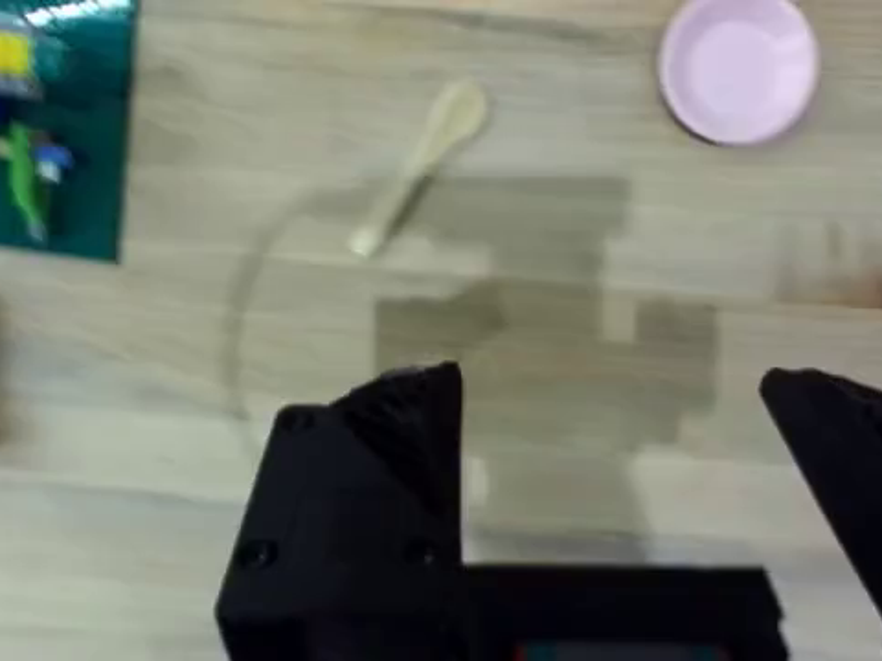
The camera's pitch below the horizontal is 84°.
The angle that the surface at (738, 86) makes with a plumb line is 89°.
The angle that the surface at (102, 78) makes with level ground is 3°.
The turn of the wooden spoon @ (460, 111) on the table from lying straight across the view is 50°.
